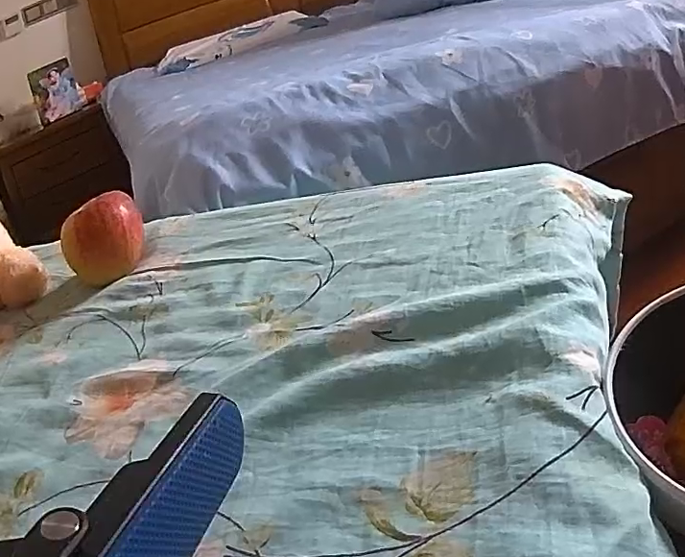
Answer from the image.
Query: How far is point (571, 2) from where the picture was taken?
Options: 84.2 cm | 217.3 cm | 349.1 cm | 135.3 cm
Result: 135.3 cm
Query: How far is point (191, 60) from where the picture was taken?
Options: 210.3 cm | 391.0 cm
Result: 210.3 cm
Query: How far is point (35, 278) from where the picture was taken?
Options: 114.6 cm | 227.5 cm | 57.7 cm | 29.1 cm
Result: 57.7 cm
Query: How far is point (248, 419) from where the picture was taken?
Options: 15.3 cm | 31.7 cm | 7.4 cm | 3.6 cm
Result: 31.7 cm
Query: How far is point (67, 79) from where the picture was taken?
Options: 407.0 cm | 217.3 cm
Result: 217.3 cm
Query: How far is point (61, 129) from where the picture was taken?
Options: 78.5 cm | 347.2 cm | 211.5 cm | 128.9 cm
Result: 211.5 cm
